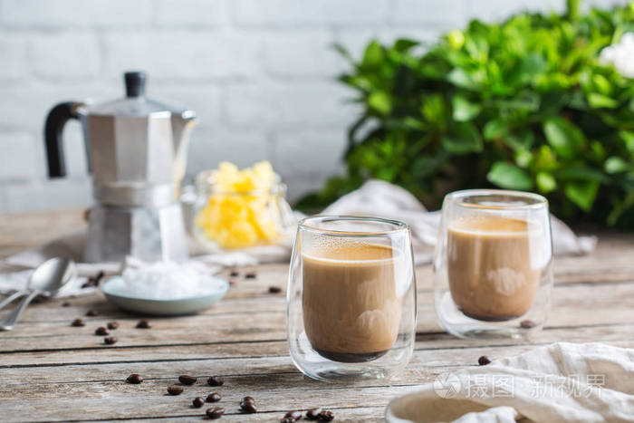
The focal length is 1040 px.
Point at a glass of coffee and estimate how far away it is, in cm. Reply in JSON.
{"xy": [351, 297], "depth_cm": 67.2}
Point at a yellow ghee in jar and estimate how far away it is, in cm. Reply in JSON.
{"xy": [241, 206], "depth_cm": 103.5}
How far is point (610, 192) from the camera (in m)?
1.130
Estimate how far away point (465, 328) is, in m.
0.765
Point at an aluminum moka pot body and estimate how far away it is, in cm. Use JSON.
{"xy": [129, 172], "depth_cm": 99.1}
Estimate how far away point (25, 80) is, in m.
1.347
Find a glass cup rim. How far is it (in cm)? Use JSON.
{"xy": [352, 234], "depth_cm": 65.9}
